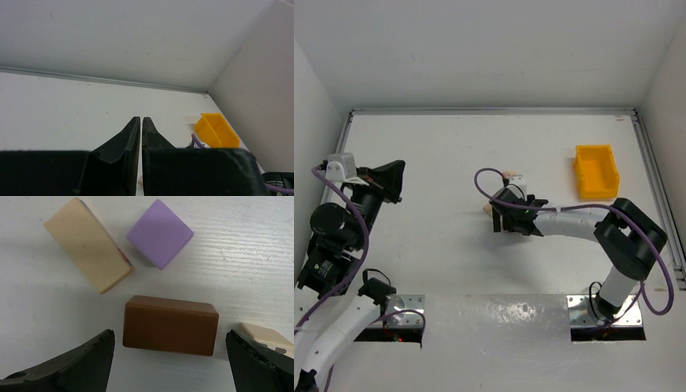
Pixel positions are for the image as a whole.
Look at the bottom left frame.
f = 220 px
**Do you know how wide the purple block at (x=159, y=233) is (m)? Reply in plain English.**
The real-world width of the purple block at (x=159, y=233) is close to 0.029m.

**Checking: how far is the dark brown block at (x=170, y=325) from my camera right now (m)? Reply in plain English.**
The dark brown block at (x=170, y=325) lies at roughly 0.137m from the camera.

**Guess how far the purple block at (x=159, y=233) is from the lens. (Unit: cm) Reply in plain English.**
Measured from the camera, the purple block at (x=159, y=233) is 12.6cm away.

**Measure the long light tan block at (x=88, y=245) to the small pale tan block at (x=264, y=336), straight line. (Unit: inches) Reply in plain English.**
The real-world distance between the long light tan block at (x=88, y=245) and the small pale tan block at (x=264, y=336) is approximately 5.3in.

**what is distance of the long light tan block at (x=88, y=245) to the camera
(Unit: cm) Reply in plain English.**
From the viewpoint of this photo, the long light tan block at (x=88, y=245) is 14.3cm away.

